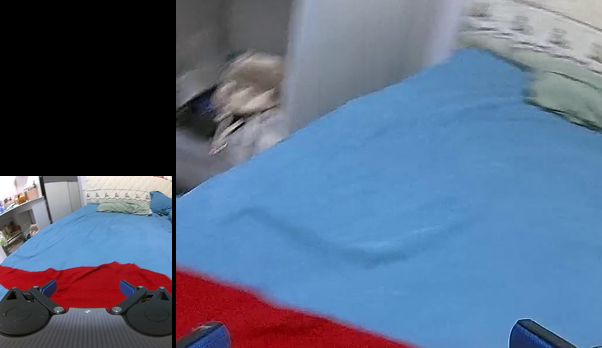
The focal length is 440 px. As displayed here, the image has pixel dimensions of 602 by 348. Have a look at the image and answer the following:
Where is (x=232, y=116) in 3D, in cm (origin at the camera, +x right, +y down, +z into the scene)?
(-33.7, -13.0, 89.8)

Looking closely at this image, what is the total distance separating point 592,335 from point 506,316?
0.100 m

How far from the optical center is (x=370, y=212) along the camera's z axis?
480mm

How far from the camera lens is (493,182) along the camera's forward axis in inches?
25.01

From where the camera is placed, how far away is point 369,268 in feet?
1.311

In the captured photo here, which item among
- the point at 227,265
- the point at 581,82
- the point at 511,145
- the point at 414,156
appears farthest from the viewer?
the point at 581,82

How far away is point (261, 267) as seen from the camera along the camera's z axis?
1.185ft

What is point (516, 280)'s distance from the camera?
1.439 feet

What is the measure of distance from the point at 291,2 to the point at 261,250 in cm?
65.2

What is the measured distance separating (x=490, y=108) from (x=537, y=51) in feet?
2.184

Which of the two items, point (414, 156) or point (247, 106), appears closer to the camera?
point (414, 156)

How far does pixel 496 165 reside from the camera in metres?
0.690

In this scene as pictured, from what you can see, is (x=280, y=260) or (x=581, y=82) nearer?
(x=280, y=260)

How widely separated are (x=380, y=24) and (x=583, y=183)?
794mm

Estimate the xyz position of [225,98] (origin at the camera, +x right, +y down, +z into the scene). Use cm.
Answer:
(-35.0, -16.7, 88.7)

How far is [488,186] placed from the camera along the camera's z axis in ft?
2.015

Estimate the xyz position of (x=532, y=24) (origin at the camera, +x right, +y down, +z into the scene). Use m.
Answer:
(0.524, -0.557, 1.481)

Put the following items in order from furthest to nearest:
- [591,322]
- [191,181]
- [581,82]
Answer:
[581,82]
[191,181]
[591,322]

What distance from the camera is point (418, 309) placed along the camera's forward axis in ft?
1.207

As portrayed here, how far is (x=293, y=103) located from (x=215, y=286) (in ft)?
2.192

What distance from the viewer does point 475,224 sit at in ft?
1.690

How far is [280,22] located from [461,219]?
0.618 metres

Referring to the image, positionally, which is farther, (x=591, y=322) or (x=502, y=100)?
(x=502, y=100)
